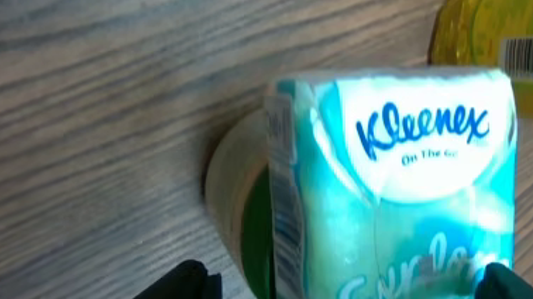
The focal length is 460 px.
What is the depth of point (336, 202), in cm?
8.2
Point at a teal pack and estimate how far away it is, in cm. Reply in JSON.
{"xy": [392, 140], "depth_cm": 8.5}
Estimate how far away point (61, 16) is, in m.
0.154
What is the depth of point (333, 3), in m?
0.195
